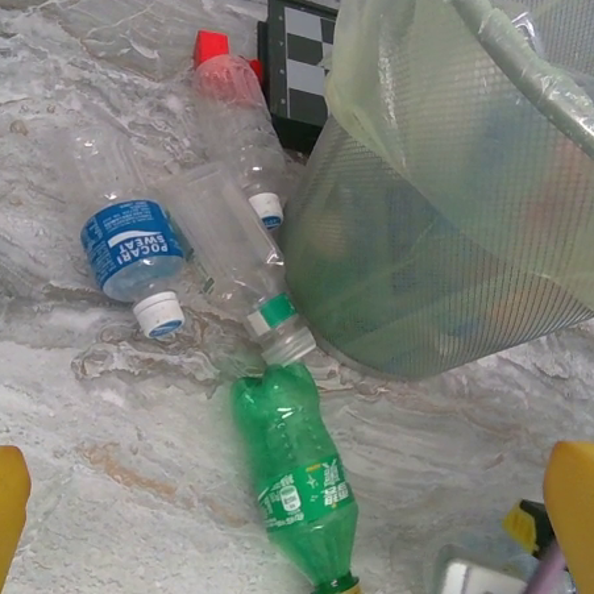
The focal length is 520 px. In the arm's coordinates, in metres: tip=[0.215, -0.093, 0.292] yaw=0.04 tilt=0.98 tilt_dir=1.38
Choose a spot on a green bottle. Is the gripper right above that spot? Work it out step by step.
Green bottle: at (297, 478)
Spot straight below the gripper: (140, 532)
Gap right in the picture ≈ 0.086 m
Gap up in the picture ≈ 0.031 m
Picture right, in the arm's axes = (cos(yaw), sin(yaw)) = (cos(0.04), sin(0.04)) = (0.999, 0.040)
Picture up, in the arm's axes = (-sin(yaw), cos(yaw)) = (-0.040, 0.999)
Move = gap right × picture right + gap up × picture up = 0.086 × (0.999, 0.040) + 0.031 × (-0.040, 0.999) = (0.085, 0.034) m
Goal = tip + move = (0.215, -0.093) + (0.085, 0.034) = (0.300, -0.059) m
Distance to move = √(0.085² + 0.034²) = 0.092 m
Lined up (within 0.02 m)? 0.092 ≥ 0.02, so no
